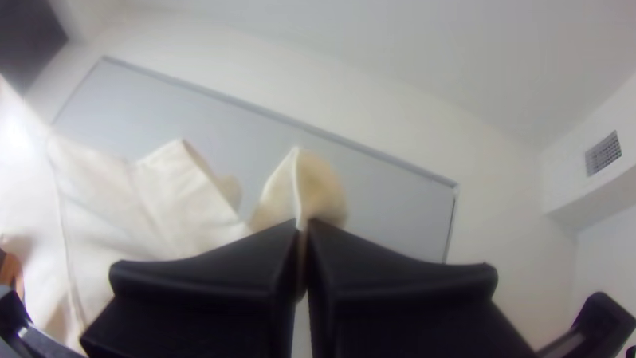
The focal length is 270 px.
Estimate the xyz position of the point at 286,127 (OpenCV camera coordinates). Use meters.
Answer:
(-0.113, -0.184, 0.975)

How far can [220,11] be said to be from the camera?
1.085m

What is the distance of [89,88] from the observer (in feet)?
3.039

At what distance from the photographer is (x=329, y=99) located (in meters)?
1.045

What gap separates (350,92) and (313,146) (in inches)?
11.63

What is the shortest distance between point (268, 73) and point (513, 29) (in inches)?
39.31

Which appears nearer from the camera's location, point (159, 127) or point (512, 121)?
point (159, 127)

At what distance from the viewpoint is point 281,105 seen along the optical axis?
1005mm

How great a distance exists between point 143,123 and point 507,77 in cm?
148.6

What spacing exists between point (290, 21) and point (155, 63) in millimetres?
651

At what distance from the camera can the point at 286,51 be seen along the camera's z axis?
3.650 feet

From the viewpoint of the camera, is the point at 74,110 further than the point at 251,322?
Yes

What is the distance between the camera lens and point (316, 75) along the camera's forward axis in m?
1.082

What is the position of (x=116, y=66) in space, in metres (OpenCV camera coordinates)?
(-0.987, -0.529, 0.990)

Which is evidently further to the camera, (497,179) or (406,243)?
(497,179)

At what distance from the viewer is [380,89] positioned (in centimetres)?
110.2

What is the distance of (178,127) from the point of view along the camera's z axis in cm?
92.2

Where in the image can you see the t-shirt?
(106, 202)
